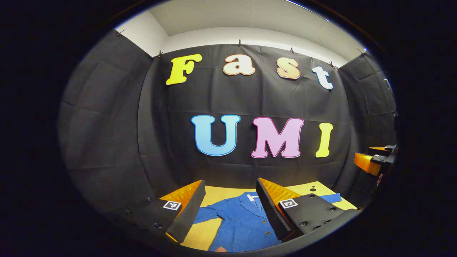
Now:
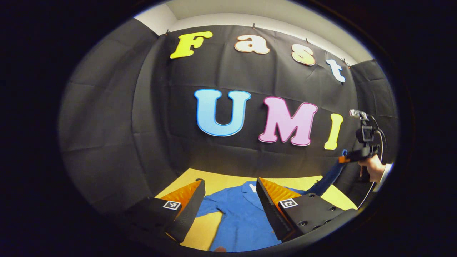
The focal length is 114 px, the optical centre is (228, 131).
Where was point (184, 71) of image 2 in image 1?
[180, 98]
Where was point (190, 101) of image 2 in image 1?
[188, 127]
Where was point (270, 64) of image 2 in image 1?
[256, 85]
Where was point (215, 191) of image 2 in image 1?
[216, 201]
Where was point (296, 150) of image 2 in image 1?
[288, 162]
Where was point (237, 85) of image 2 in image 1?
[228, 109]
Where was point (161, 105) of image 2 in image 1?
[163, 129]
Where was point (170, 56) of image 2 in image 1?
[166, 82]
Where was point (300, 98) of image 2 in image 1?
[286, 114]
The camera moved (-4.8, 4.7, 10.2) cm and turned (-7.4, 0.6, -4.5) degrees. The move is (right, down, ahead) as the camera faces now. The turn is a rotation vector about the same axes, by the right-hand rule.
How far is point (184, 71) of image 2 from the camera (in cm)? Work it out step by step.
In image 1: (180, 98)
Lens distortion: too large to triangulate
Estimated depth: about 62.1 cm
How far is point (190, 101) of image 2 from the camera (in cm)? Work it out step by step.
In image 1: (188, 127)
Lens distortion: too large to triangulate
Estimated depth: about 66.4 cm
